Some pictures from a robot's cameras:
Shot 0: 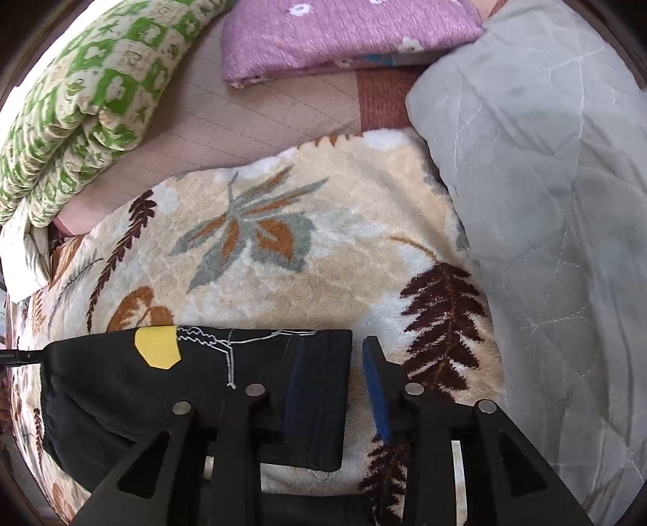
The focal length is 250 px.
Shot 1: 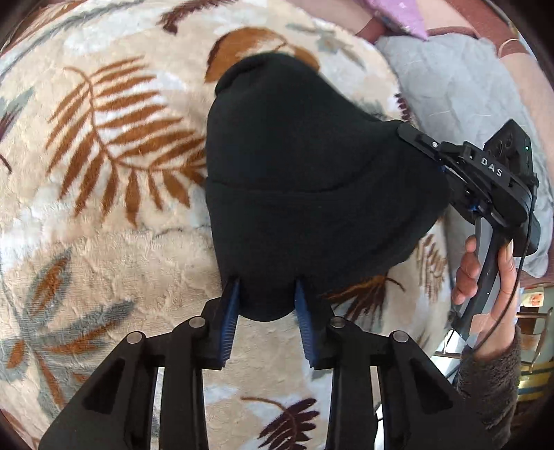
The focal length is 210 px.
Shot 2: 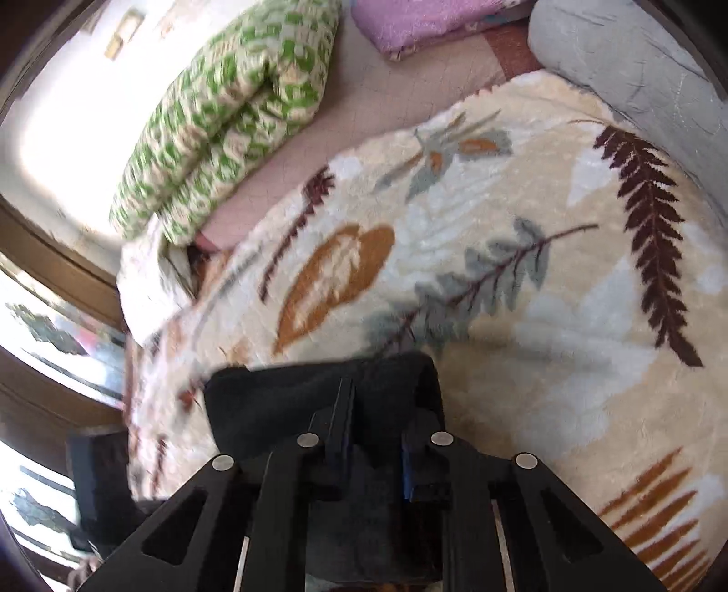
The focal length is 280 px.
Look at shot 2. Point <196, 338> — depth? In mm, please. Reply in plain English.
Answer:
433 mm or so.
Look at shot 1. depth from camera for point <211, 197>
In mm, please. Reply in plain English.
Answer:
Estimated at 119 mm.
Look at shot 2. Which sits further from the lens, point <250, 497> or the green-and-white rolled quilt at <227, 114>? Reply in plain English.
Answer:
The green-and-white rolled quilt at <227, 114> is deeper.
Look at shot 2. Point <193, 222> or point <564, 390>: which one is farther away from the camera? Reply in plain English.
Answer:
Point <193, 222>, by depth.
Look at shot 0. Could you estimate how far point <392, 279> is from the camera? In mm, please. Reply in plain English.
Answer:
It's 174 mm away.
